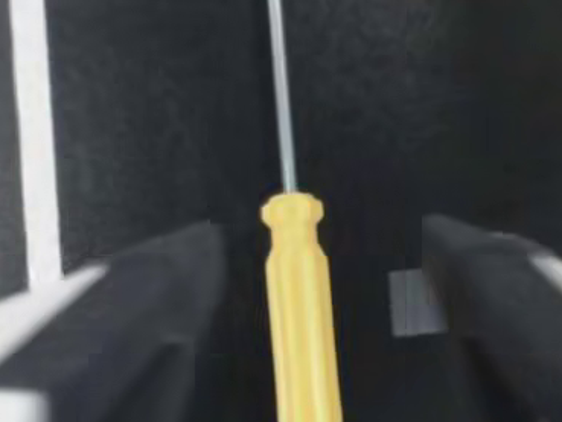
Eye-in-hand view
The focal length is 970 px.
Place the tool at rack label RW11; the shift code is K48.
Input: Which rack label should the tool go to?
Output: RW11
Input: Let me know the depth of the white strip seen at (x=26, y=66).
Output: 0.283m or so.
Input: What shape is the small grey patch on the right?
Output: Roughly square
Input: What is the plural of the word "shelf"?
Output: Shelves
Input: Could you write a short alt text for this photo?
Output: A screwdriver with a yellow handle lies on a dark surface between blurry gripper fingers.
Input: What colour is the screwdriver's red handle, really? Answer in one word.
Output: Yellow
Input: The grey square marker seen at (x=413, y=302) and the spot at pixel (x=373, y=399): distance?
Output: Just about 0.030m.
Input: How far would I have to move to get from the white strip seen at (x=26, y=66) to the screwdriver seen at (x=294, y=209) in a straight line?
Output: Close to 0.088m.
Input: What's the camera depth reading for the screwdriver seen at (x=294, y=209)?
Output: The camera is 0.273m from the screwdriver seen at (x=294, y=209).
